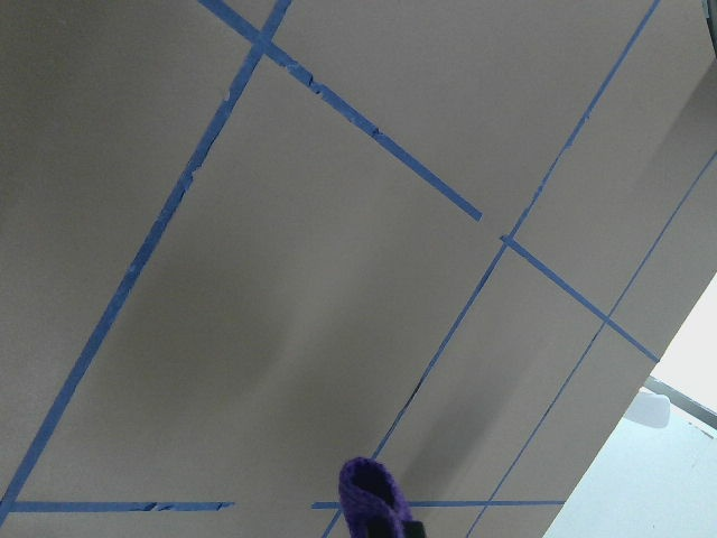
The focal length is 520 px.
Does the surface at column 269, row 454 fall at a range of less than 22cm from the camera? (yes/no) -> no
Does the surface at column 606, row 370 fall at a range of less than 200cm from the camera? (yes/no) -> yes
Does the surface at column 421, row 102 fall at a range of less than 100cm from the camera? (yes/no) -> yes
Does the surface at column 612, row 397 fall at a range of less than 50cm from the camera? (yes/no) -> no
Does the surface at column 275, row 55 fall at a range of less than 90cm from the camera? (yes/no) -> yes
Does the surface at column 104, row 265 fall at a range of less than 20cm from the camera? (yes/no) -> no
